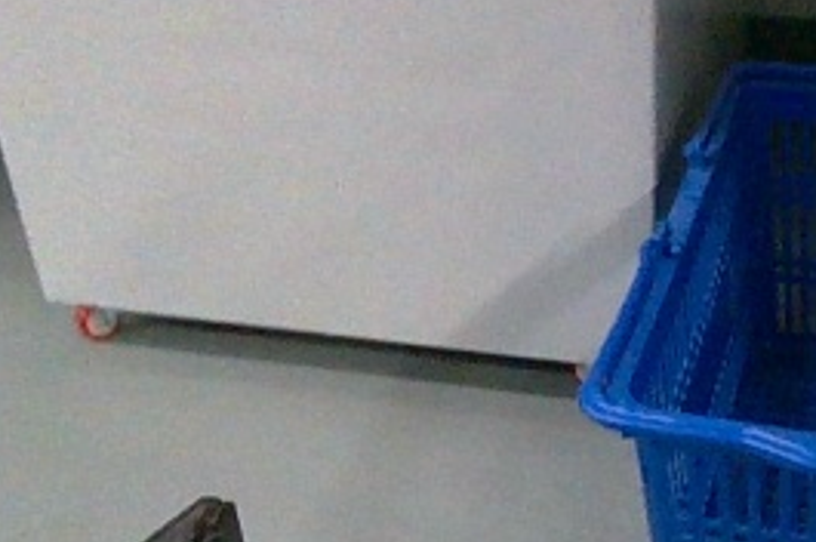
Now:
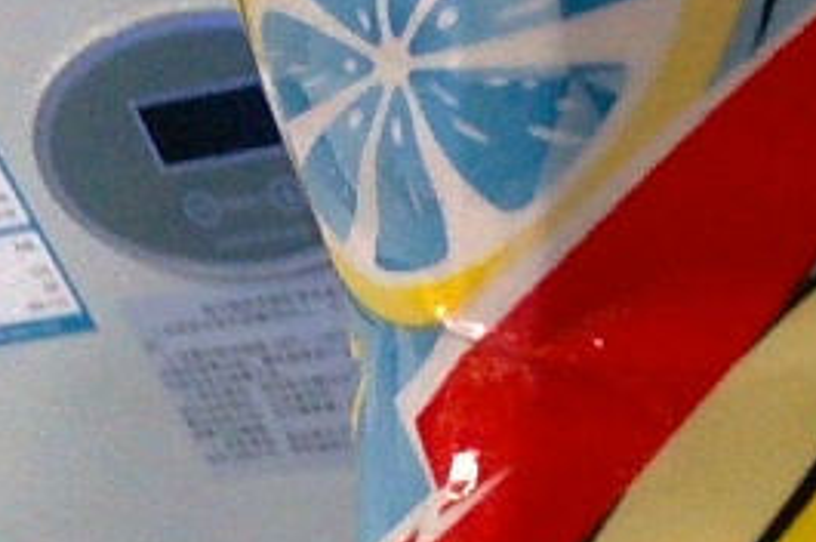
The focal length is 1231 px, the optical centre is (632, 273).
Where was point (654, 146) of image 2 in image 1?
out of view
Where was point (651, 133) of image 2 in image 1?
out of view
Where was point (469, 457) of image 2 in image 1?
out of view
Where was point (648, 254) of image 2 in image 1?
out of view
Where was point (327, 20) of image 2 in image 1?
out of view
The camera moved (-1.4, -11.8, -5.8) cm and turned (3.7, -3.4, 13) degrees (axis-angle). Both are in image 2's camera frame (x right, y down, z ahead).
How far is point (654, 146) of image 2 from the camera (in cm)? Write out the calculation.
Match in image 1: out of view, so can't triangulate
Depth ≈ 5.9 cm
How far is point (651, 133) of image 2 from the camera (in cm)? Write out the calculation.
Match in image 1: out of view, so can't triangulate
Depth ≈ 5.9 cm
